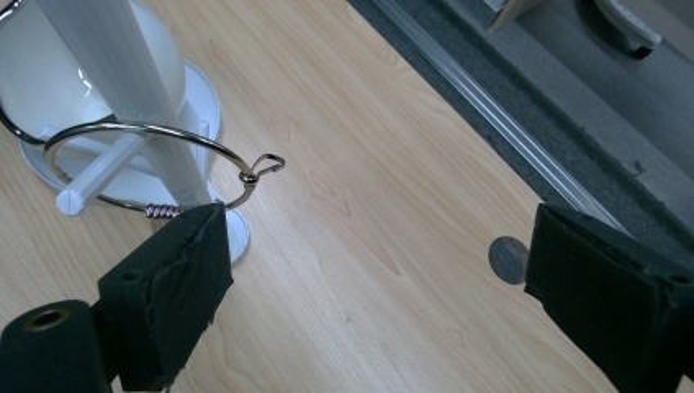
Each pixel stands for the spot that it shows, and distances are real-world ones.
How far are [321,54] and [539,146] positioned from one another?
102.4cm

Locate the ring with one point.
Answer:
(148, 128)

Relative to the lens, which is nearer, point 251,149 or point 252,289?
point 252,289

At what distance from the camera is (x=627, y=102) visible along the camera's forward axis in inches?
54.70

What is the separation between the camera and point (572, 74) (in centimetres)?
139.1

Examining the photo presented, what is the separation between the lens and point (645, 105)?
4.608ft

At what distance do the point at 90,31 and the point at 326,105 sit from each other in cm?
30.4

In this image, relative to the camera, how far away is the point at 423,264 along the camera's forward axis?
1.108ft

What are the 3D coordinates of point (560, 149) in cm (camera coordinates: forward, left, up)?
(123.1, -74.6, 16.1)

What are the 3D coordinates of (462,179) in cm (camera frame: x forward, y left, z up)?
(38.3, -12.5, 1.8)

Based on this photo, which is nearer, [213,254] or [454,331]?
[213,254]

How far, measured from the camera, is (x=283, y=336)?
0.956 feet

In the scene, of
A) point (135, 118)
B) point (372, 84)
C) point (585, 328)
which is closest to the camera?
point (585, 328)

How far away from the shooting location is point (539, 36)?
4.712 feet

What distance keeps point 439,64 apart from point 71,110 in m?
1.17

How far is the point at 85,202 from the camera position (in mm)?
97

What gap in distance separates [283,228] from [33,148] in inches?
8.72

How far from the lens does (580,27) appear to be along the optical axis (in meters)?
1.51
